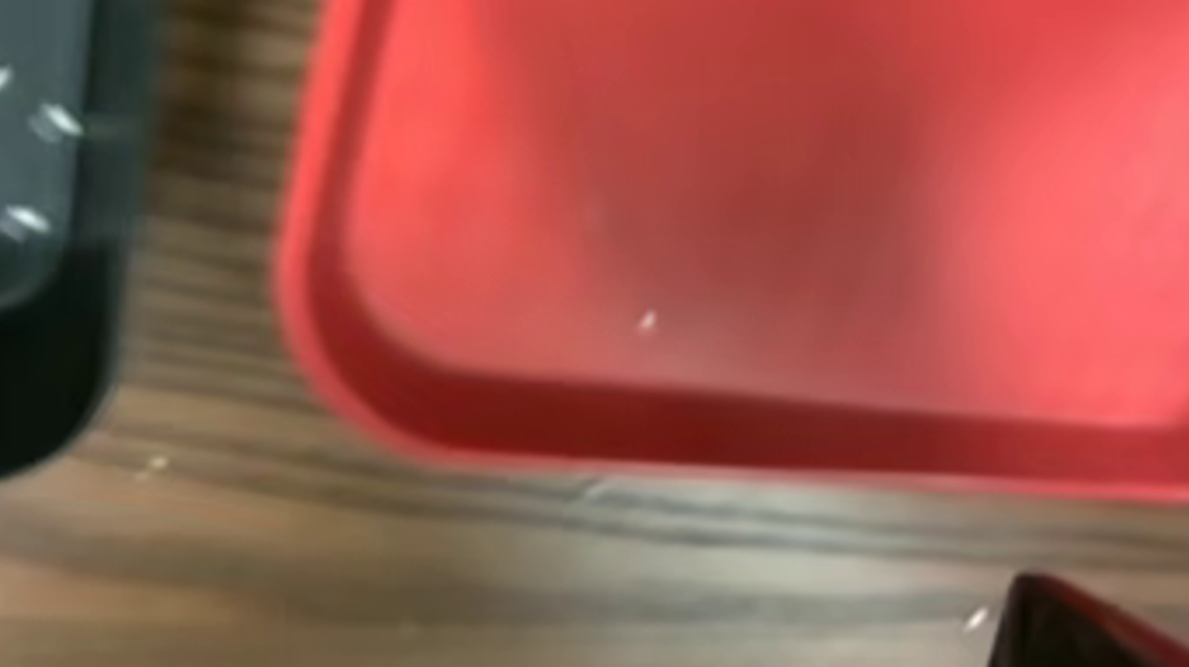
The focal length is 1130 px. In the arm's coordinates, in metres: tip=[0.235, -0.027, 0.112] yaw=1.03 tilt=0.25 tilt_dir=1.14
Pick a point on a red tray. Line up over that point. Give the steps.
Red tray: pixel (943, 53)
Going straight down, the gripper lands at: (289, 163)
Gap right in the image ≈ 0.139 m
Gap up in the image ≈ 0.008 m
Image right, in the arm's axes = (cos(yaw), sin(yaw)) = (cos(1.03), sin(1.03)) = (0.515, 0.857)
Image up, in the arm's axes = (-sin(yaw), cos(yaw)) = (-0.857, 0.515)
Move = gap right × image right + gap up × image up = 0.139 × (0.515, 0.857) + 0.008 × (-0.857, 0.515) = (0.065, 0.123) m
Goal = tip + move = (0.235, -0.027) + (0.065, 0.123) = (0.300, 0.096) m
Length of the move = √(0.065² + 0.123²) = 0.139 m
Lined up before the move (within 0.02 m)? 0.139 ≥ 0.02, so no
